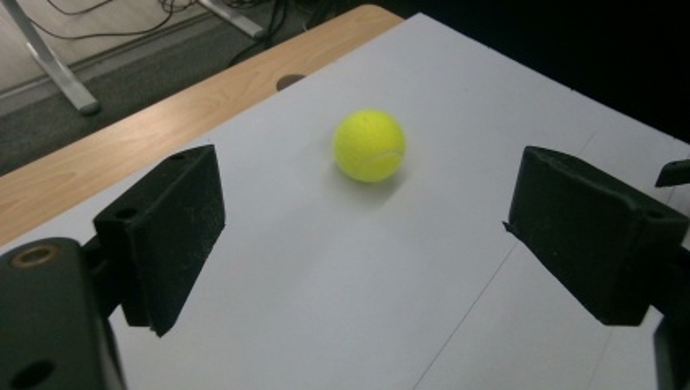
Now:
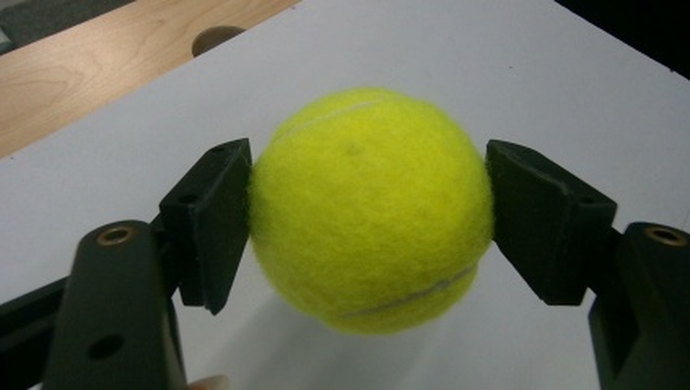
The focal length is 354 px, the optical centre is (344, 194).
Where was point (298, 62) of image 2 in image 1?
[340, 90]
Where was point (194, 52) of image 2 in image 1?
[278, 88]
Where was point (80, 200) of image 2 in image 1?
[236, 155]
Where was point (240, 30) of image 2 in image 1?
[302, 76]
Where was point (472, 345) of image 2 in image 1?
[439, 220]
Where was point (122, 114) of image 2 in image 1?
[250, 117]
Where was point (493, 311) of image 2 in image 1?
[451, 207]
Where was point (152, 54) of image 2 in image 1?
[254, 90]
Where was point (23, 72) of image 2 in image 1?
[189, 101]
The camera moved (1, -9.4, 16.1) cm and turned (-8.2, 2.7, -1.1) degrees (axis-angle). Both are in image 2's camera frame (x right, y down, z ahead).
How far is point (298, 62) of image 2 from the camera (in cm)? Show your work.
Match in image 1: (340, 90)
Lens distortion: small
Corrected for the turn = (340, 90) rotated by (8.2, -2.7, 1.1) degrees = (325, 32)
Disparity in y = 32 - 62 = -30 px
Pixels from centre = 32 - 194 = -162 px
Depth = (focal length * move down - pixels from centre * move ahead) / disparity = (354 * (-9.4) - (-162) * 16.1) / (-30) = (-3327.6 - (-2608.2)) / (-30) = -719.4 / (-30) = 24.0 cm
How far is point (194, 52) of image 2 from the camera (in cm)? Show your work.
Match in image 1: (278, 88)
Lens distortion: small
Corrected for the turn = (278, 88) rotated by (8.2, -2.7, 1.1) degrees = (259, 27)
Disparity in x = 259 - 194 = 65 px
Pixels from centre = 259 - 344 = -85 px
Depth = (focal length * move right - pixels from centre * move ahead) / disparity = (354 * 1 - (-85) * 16.1) / 65 = (354 - (-1368.5)) / 65 = 1722.5 / 65 = 26.5 cm
